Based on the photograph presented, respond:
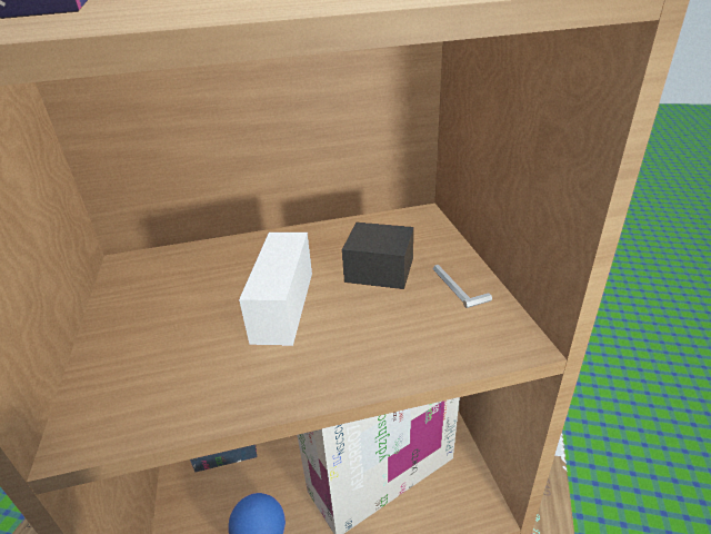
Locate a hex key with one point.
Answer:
(459, 292)

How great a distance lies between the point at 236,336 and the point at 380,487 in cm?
23.7

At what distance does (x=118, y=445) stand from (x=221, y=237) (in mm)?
267

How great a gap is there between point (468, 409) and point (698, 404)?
1516mm

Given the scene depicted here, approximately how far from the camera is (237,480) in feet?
1.871

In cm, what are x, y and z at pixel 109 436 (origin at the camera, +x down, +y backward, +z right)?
(11.5, -33.2, -16.6)

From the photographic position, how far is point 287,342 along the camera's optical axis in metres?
0.395

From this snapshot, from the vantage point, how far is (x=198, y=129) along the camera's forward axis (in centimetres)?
47.9

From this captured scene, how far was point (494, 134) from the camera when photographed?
16.45 inches

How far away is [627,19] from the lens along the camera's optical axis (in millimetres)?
236

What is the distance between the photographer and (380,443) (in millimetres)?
472

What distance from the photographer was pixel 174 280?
48.1 cm

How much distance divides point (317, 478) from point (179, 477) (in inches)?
7.59

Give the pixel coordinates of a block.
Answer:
[277, 289]

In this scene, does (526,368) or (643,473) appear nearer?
(526,368)

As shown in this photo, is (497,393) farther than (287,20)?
Yes

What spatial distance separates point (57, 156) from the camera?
0.445 meters

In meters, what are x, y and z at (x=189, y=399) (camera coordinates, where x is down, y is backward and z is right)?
(0.096, -0.355, -0.120)

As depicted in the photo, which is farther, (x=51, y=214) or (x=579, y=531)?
(x=579, y=531)
